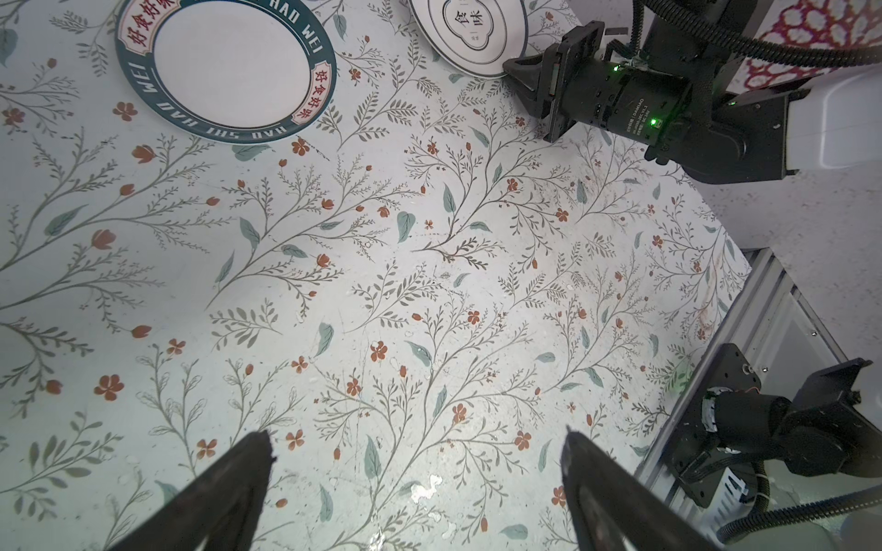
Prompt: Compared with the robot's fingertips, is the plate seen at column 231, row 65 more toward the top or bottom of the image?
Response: Top

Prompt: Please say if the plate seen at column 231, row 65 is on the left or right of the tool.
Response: left

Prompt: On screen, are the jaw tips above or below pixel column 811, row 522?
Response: Above

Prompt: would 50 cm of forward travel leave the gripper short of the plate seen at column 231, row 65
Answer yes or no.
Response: No

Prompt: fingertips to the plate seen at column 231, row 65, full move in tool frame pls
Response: 17.1 cm left / 12.2 cm up / 28.8 cm forward

